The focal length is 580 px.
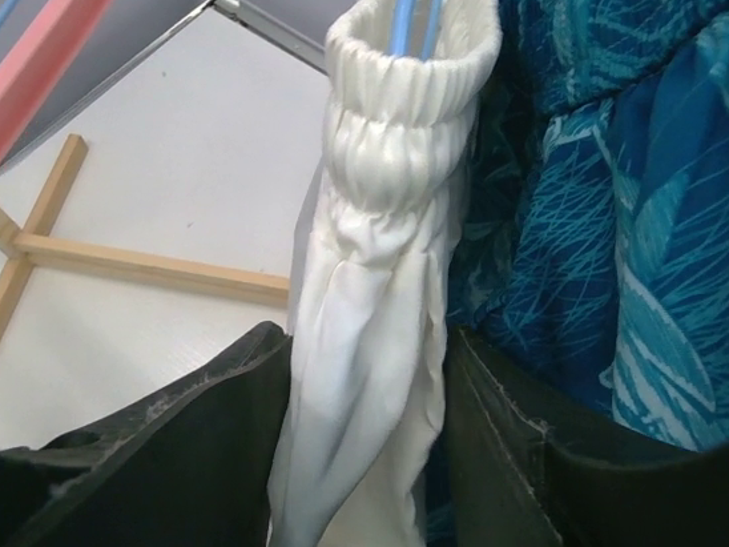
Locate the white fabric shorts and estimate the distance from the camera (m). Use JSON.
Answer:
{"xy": [373, 285], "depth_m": 0.104}

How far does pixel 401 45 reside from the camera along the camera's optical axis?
0.104 meters

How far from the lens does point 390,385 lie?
0.355 feet

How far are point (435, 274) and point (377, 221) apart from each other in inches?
0.66

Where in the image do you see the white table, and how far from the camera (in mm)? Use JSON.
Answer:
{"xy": [172, 115], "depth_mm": 643}

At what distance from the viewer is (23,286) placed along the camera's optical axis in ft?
1.797

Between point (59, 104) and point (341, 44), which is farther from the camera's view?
point (59, 104)

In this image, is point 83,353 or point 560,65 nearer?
point 560,65

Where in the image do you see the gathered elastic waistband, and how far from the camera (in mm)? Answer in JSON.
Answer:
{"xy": [399, 115], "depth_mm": 97}

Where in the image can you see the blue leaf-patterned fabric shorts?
[691,206]

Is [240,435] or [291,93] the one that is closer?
[240,435]

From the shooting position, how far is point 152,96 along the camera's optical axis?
0.651 meters

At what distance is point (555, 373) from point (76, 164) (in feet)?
1.991

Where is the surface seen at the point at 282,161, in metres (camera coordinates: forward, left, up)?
(0.627, 0.089, 0.122)

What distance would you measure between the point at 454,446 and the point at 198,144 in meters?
0.575

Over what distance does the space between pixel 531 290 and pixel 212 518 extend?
7.9 cm

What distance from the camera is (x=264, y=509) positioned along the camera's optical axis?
0.379 feet

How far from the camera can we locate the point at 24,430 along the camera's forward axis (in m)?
0.498

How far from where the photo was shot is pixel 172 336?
54.0cm

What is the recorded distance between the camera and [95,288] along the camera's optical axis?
1.815 ft

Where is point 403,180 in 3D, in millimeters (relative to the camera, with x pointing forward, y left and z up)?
(96, -7, 16)
